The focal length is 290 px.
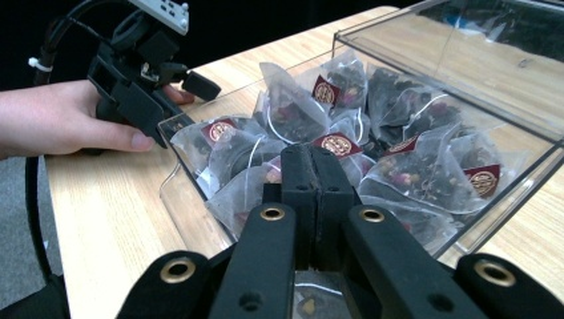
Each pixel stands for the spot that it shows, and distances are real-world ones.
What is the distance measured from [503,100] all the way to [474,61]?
5.3 cm

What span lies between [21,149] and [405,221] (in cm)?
32.1

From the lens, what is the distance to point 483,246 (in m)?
0.21

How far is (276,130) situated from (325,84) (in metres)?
0.05

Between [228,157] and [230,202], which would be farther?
[228,157]

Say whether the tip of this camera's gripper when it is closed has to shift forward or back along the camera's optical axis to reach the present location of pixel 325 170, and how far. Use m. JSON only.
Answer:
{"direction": "back", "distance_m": 0.019}

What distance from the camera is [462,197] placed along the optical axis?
0.14 meters

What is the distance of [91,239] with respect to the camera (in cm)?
22.7

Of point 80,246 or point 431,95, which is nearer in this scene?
point 431,95

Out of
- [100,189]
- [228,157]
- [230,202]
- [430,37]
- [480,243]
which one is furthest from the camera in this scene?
[430,37]

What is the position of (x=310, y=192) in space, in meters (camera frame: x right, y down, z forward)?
(0.008, 0.009, 0.082)

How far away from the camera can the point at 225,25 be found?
3.516 ft

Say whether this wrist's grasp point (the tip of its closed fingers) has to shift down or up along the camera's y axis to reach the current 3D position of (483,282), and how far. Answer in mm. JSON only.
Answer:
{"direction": "down", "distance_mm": 17}

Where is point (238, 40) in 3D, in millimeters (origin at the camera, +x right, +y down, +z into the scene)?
(-169, -470, 1140)

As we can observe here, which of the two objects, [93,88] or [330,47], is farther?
[330,47]

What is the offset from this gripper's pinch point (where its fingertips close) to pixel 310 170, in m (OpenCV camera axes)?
(0.001, -0.003, -0.016)

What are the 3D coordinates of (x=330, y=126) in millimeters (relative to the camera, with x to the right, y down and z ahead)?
(28, -19, 167)

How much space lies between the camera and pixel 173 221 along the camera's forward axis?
23.7cm

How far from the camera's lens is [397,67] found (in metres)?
0.18

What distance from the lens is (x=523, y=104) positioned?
30.0 centimetres

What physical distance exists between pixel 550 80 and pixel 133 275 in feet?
1.31

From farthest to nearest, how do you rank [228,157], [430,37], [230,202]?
[430,37]
[228,157]
[230,202]

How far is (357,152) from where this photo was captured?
0.485 feet

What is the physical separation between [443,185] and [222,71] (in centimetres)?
34.1

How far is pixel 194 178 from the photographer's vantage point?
158mm

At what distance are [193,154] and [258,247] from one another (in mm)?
118

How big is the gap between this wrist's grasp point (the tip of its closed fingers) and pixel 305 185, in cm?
2.7
